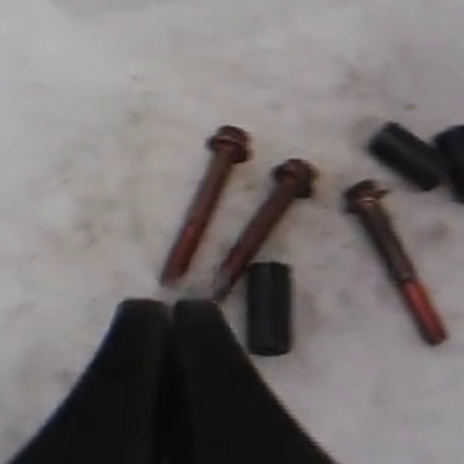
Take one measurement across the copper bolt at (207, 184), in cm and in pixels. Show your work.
Real size ~ 6.8 cm
Opposite edges: (165, 263), (239, 128)
Apparent size = sqrt((239 - 165)**2 + (263 - 128)**2) = 154 px
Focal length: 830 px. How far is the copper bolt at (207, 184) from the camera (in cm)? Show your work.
Depth = focal length * real size / apparent size = 830 * 6.8 / 154 = 36.6 cm
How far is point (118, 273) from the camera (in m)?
0.337
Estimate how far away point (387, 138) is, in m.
0.376
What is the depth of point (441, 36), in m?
0.429
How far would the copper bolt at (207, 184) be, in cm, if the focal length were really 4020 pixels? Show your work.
Depth = focal length * real size / apparent size = 4020 * 6.8 / 154 = 177.5 cm
